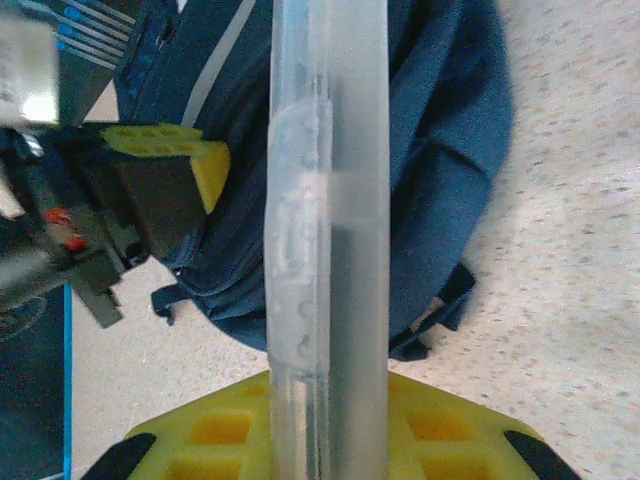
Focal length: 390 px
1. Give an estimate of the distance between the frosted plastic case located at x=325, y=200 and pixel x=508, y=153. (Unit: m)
0.180 m
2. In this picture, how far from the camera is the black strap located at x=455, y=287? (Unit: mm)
214 mm
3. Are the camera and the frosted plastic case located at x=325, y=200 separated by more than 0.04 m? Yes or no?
yes
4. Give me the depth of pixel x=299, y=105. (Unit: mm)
61 mm
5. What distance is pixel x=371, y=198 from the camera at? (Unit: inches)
2.4 in
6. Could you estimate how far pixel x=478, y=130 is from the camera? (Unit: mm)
181 mm
